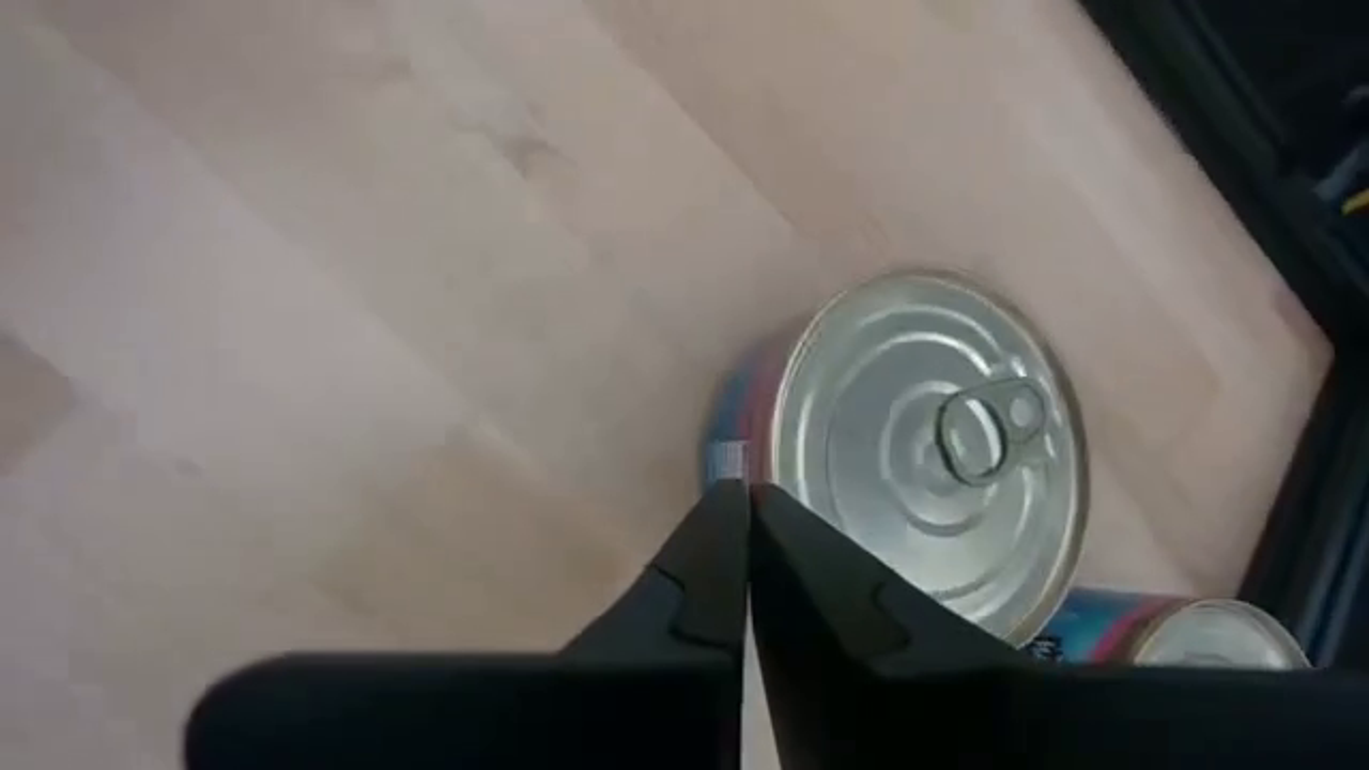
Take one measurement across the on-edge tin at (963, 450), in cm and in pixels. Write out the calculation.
Actual span ≈ 9.4 cm
Edges: (762, 345), (1082, 512)
Apparent span = sqrt((1082 - 762)^2 + (512 - 345)^2) = 361 px
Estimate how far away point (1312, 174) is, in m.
0.262
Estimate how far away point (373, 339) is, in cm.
14.6
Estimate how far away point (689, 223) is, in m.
0.179
